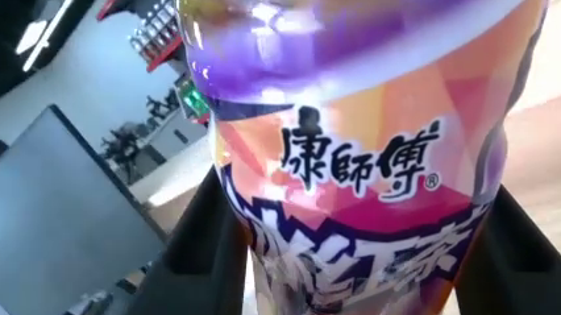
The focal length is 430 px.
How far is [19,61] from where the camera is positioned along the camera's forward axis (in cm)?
426.0

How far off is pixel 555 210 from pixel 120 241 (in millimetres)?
667

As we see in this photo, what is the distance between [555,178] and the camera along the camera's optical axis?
397mm

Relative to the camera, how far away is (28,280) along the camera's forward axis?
3.266ft

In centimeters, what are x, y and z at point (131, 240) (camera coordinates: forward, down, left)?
(76.0, 14.2, 25.3)

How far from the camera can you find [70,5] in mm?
4012

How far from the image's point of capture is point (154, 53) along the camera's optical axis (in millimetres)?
2185

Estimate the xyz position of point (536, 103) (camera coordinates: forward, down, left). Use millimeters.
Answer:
(485, -64, -301)

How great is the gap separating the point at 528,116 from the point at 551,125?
38 millimetres

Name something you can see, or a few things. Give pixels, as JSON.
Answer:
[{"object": "bottle", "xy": [369, 121]}]

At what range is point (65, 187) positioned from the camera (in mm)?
772

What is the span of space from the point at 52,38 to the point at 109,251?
4005mm

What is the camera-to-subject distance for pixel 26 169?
0.792 metres

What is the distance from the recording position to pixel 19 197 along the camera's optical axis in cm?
85.0
